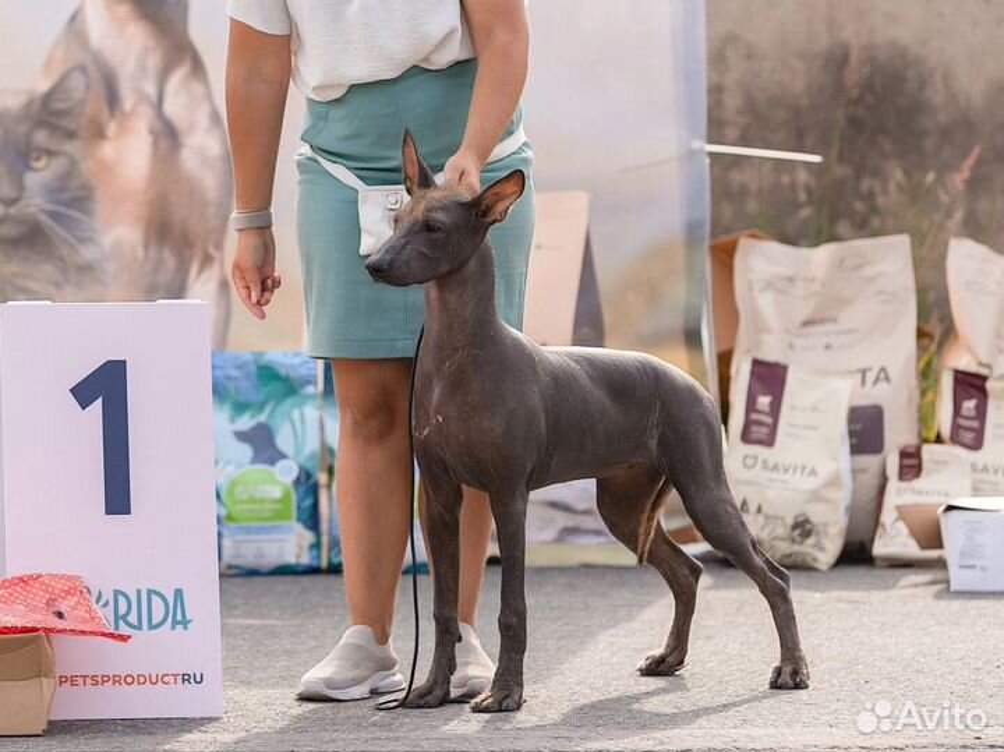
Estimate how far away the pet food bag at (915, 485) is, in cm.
1083.6
